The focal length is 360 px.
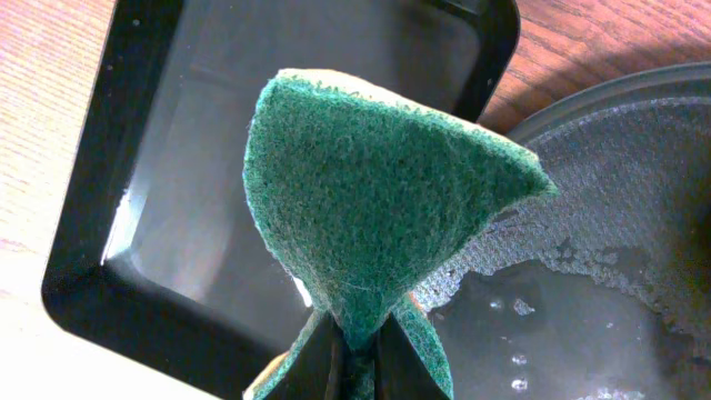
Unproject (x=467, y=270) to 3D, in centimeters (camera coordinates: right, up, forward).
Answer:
(7.1, -4.5, 23.4)

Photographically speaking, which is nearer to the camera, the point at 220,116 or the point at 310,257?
the point at 310,257

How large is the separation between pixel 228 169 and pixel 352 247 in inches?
6.89

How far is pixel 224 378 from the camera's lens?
0.231m

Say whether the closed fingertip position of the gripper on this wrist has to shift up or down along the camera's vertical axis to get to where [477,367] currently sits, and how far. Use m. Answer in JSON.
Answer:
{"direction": "down", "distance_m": 0.081}

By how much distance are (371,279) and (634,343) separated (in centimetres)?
25.0

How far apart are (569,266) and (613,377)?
0.088 meters

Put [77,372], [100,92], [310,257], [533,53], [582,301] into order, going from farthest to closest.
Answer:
[77,372]
[582,301]
[533,53]
[100,92]
[310,257]

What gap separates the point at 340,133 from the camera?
78mm

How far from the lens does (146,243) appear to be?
0.246 metres

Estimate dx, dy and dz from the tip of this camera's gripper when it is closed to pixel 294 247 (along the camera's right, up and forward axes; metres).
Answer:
(-0.014, 0.023, -0.011)

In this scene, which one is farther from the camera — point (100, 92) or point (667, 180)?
point (667, 180)

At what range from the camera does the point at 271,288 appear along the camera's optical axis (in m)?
0.247

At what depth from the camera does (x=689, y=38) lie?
0.656 ft

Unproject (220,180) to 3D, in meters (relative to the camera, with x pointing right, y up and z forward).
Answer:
(-0.089, 0.013, 0.234)

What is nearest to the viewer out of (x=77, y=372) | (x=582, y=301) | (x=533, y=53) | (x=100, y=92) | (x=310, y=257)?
(x=310, y=257)

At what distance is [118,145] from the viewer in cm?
21.6

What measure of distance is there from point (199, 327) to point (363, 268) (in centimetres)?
21.9

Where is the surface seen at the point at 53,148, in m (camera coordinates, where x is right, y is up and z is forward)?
(-0.203, 0.035, 0.238)

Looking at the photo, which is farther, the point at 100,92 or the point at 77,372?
the point at 77,372

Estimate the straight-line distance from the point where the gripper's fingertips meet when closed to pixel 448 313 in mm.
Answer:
163

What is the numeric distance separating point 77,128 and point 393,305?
25.5 cm

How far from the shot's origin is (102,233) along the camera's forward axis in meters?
0.234

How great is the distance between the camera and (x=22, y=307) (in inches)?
10.41

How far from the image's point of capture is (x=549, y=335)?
0.239 meters

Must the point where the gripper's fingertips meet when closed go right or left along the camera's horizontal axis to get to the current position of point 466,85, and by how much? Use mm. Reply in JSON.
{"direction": "right", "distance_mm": 64}

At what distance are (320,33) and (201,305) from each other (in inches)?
7.77
